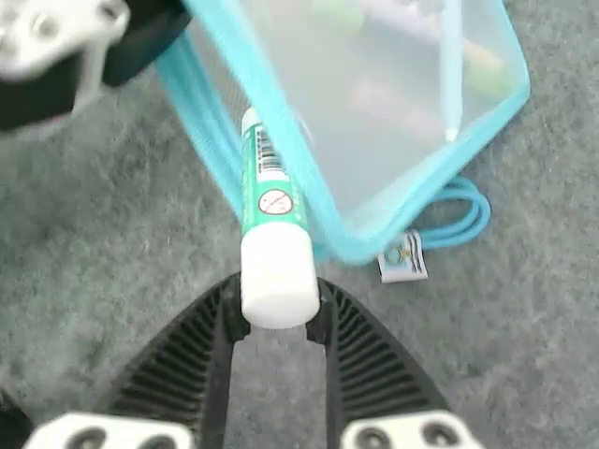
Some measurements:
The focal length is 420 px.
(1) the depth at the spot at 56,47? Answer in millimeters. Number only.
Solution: 108
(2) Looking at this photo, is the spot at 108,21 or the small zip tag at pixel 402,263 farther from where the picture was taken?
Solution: small zip tag at pixel 402,263
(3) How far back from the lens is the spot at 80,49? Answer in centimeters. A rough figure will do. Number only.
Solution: 11
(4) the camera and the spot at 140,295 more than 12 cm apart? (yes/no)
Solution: yes
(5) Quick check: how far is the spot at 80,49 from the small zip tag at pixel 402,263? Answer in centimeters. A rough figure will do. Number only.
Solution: 20
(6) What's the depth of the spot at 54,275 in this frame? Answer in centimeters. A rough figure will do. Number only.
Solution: 23
